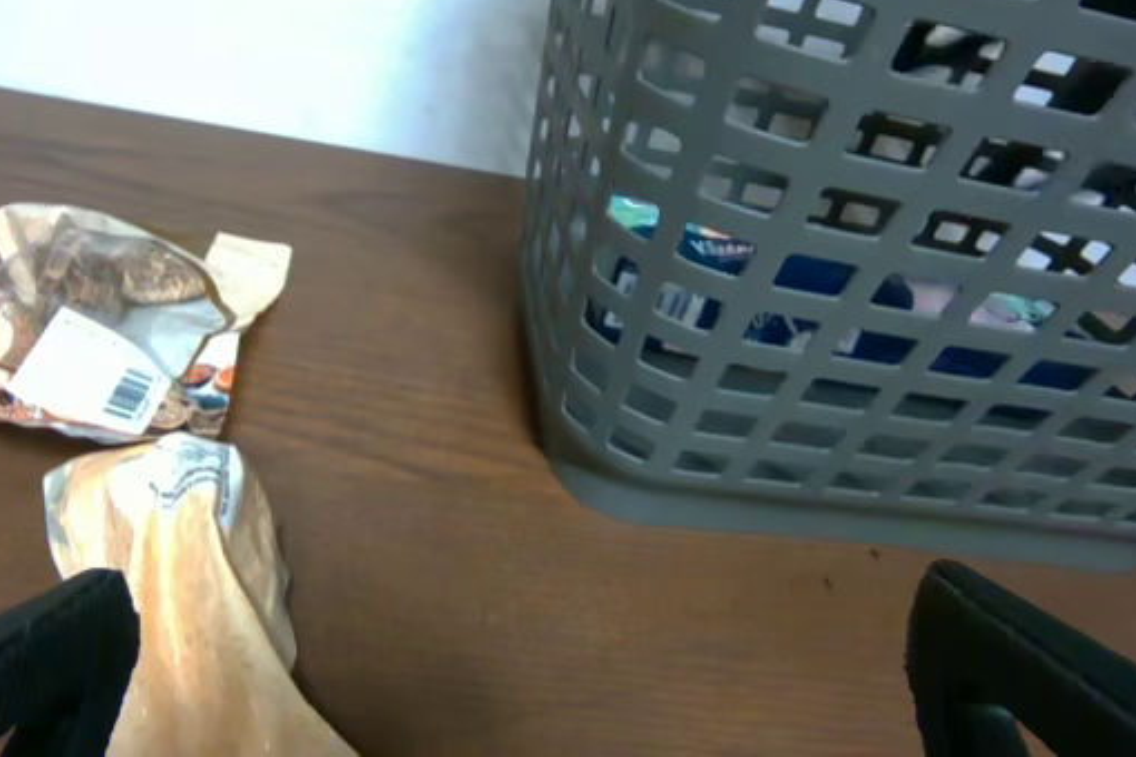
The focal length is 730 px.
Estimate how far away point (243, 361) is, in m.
0.36
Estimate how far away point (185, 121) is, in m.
0.57
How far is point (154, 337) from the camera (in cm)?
32.6
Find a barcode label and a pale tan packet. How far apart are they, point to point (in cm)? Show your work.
Barcode label: pixel (87, 377), depth ≈ 27.3 cm
Pale tan packet: pixel (157, 504), depth ≈ 21.9 cm
Difference across the image ≈ 6.3 cm
Depth difference = 27.3 − 21.9 = 5.4 cm
Distance = √(difference across the image² + depth difference²) = √(6.3² + 5.4²) = 8.3 cm
